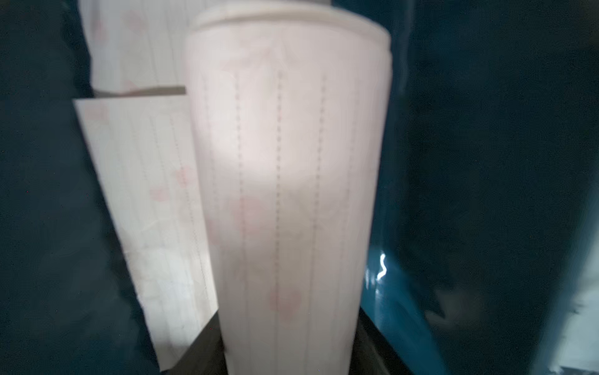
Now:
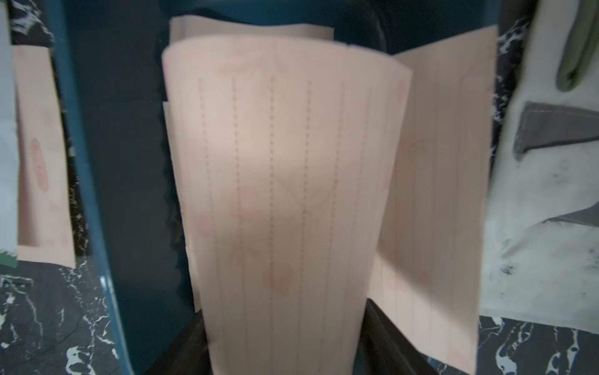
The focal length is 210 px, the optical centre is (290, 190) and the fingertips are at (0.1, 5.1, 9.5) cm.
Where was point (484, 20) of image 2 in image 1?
out of view
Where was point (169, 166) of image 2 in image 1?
[99, 192]
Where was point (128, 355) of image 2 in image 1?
out of view
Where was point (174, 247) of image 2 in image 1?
[124, 295]
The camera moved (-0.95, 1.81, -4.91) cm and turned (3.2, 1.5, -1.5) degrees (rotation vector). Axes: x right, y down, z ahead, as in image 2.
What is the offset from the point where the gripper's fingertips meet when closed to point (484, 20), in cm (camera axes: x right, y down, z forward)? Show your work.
Same point in image 1: out of view, so can't triangulate
Estimated depth ≈ 7.9 cm
Right of the camera ≈ 7.3 cm
Down from the camera ≈ -5.9 cm
From the fingertips = (right, down, depth) - fingertips = (7.3, -5.9, 7.9) - (0.1, 5.1, 9.5) = (7.2, -11.0, -1.6) cm
If I closed now, would that point be between the fingertips? no
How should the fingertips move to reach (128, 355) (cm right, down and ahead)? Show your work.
Same point in image 1: out of view, so can't triangulate
Estimated depth ≈ 10.7 cm
Right of the camera ≈ -8.3 cm
Down from the camera ≈ 7.9 cm
From the fingertips = (right, down, depth) - fingertips = (-8.3, 7.9, 10.7) - (0.1, 5.1, 9.5) = (-8.4, 2.8, 1.2) cm
If I closed now, would that point be between the fingertips? no
